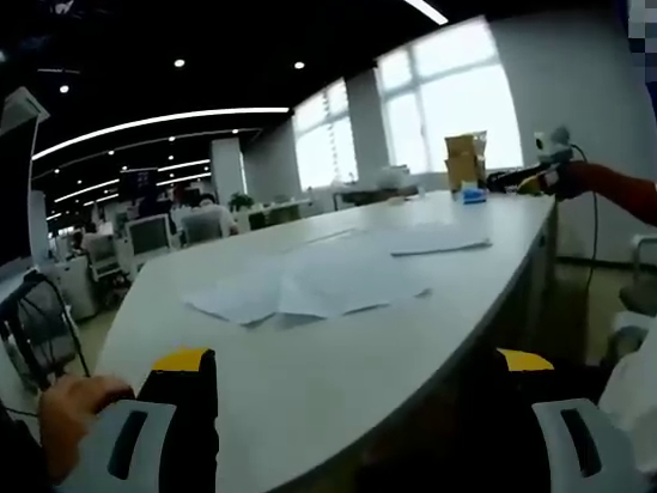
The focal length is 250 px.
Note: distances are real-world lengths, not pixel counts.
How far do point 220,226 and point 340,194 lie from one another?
175.6 cm

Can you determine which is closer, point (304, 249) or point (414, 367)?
point (414, 367)

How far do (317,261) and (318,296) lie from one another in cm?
18.3

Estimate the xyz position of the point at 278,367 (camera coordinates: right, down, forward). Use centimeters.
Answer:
(-4.9, 11.5, 21.6)

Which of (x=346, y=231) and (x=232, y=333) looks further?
(x=346, y=231)

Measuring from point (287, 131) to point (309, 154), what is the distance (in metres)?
1.009

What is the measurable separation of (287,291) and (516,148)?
2.579 metres

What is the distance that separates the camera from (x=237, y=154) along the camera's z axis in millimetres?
5663

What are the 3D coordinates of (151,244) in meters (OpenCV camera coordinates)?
(-1.670, 0.003, 1.940)

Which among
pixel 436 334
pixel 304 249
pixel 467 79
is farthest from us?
pixel 467 79

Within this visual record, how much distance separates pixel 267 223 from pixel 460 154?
3191 millimetres

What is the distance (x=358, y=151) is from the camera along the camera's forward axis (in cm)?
354.3

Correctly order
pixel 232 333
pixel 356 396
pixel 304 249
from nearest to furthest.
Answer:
pixel 356 396 → pixel 232 333 → pixel 304 249

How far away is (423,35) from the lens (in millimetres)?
2076

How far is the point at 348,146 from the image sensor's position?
3750 millimetres

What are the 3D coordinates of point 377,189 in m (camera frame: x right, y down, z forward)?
(0.590, -0.686, 2.951)

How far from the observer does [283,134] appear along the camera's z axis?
17.177 ft

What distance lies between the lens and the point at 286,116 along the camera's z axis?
493.1 centimetres

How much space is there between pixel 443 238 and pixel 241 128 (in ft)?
19.024

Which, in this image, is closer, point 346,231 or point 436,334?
point 436,334

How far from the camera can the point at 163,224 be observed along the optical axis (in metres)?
1.942

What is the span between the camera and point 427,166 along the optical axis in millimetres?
2748

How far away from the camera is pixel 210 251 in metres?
0.857
